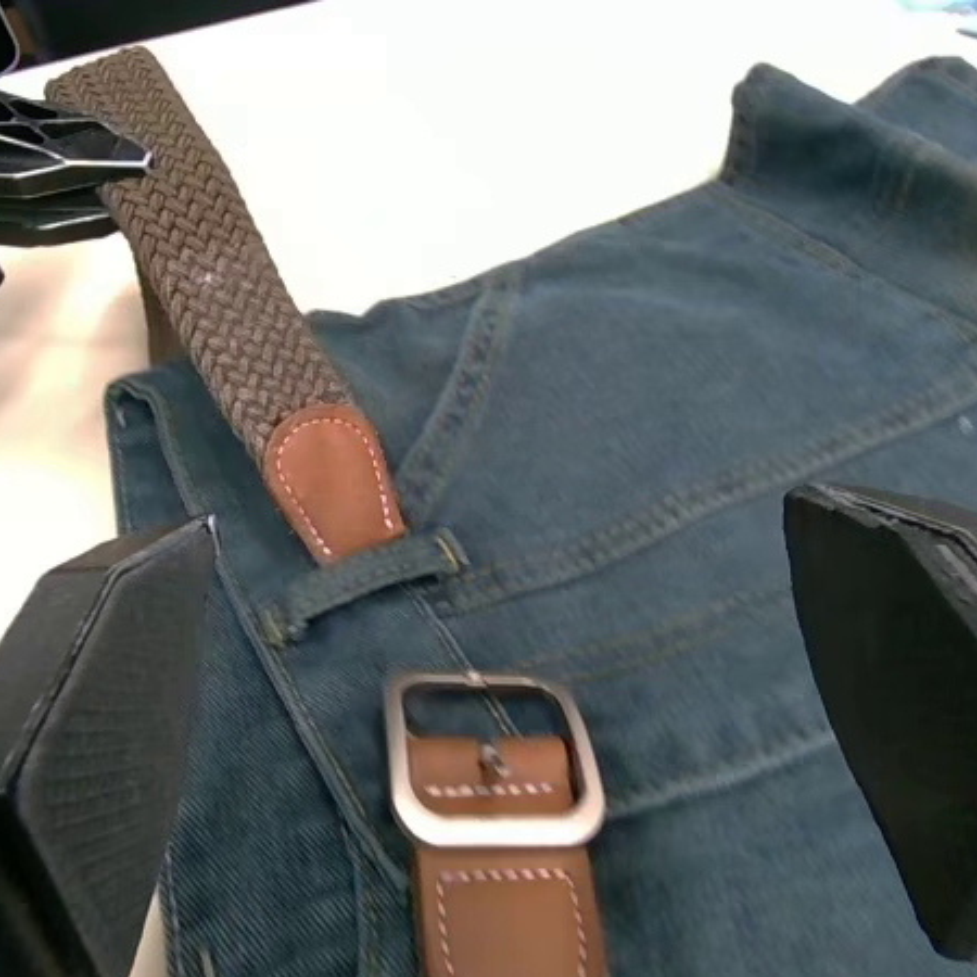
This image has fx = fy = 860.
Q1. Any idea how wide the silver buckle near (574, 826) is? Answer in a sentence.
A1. The breadth of the silver buckle near (574, 826) is about 4.2 centimetres.

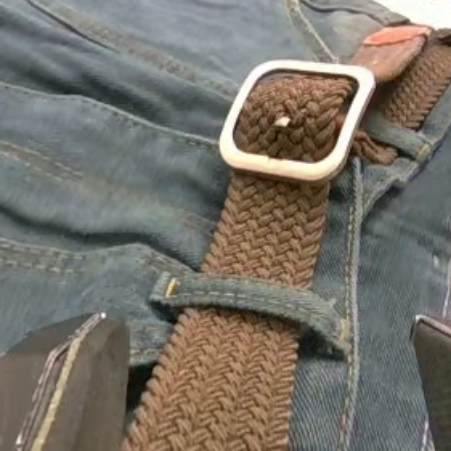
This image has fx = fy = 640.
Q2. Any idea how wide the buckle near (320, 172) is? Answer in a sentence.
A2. The breadth of the buckle near (320, 172) is about 4.3 centimetres.

